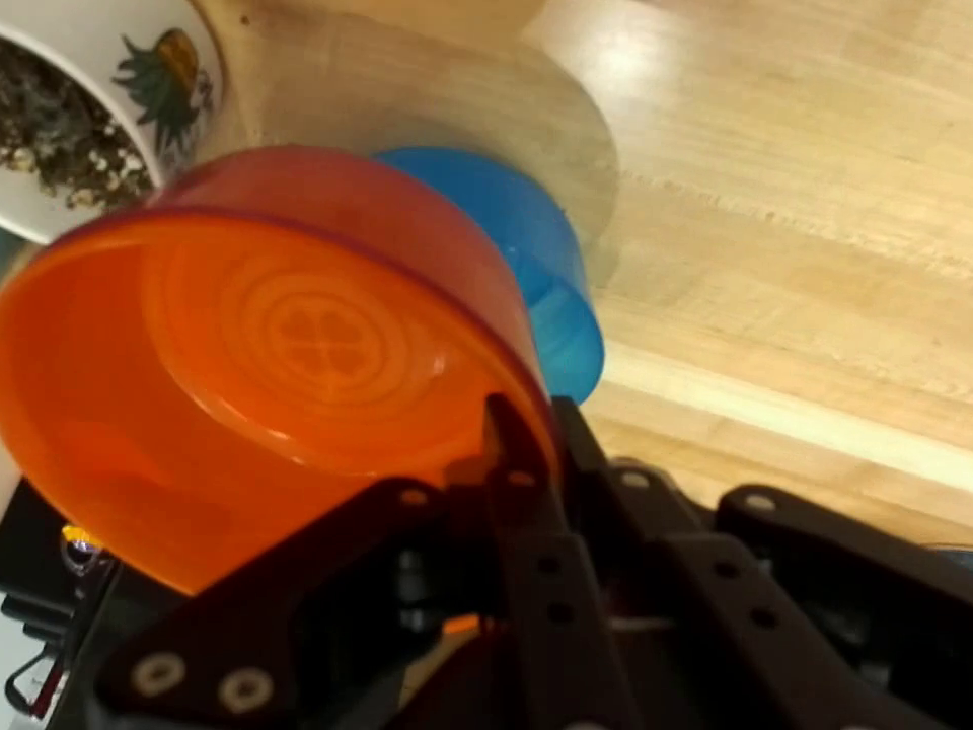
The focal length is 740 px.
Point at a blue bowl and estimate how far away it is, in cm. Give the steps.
Position in the image: (528, 238)
Opposite edges: (442, 148), (602, 365)
Size in pixels = sqrt((602 - 442)**2 + (365 - 148)**2) = 270 px
True size ~ 8.5 cm
Distance = focal length * true size / size in pixels = 740 * 8.5 / 270 = 23.3 cm
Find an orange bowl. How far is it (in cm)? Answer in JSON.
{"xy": [321, 345], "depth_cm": 20.0}
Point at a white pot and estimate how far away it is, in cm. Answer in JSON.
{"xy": [134, 37], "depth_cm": 19.6}
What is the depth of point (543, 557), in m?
0.097
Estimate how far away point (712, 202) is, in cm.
23.3
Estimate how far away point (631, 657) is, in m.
0.088
